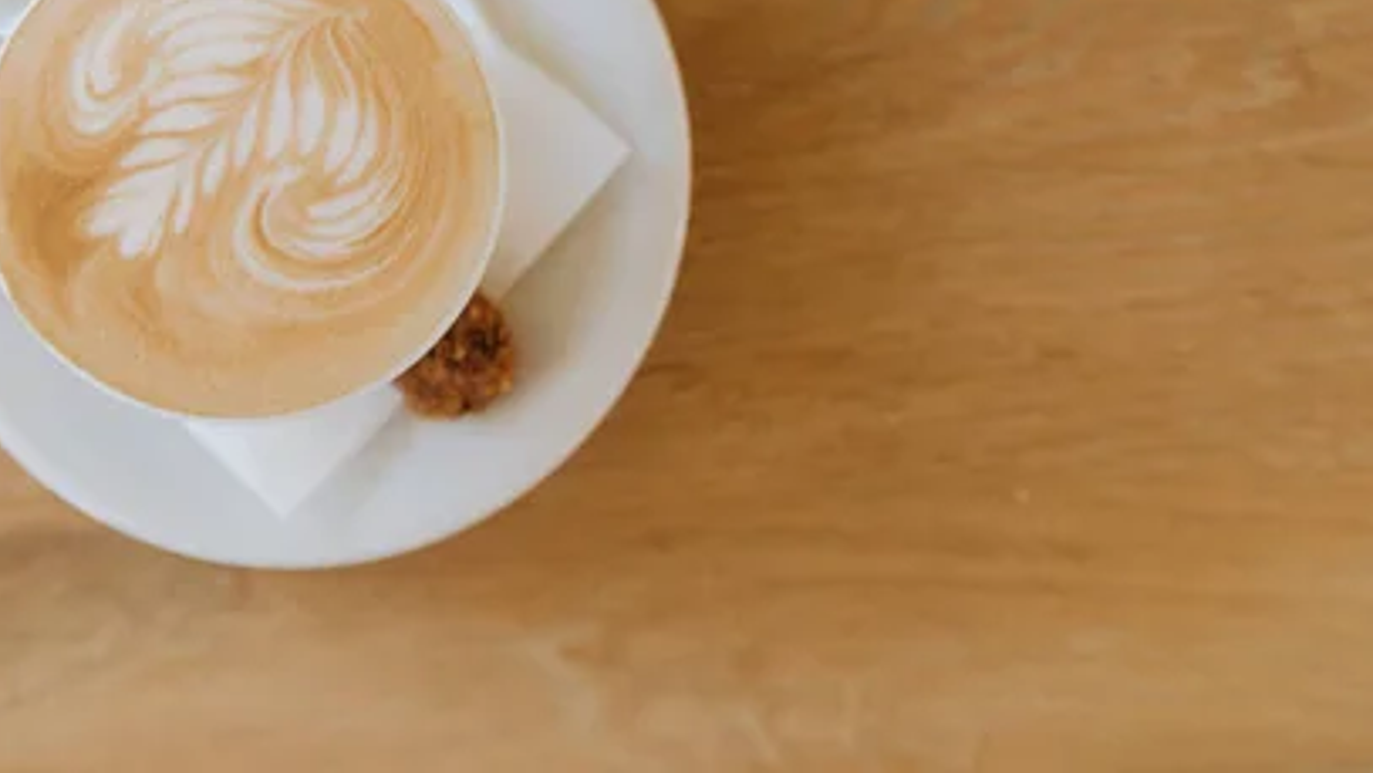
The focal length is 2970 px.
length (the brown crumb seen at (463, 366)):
24 millimeters
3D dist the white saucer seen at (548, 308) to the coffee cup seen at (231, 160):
79 millimeters
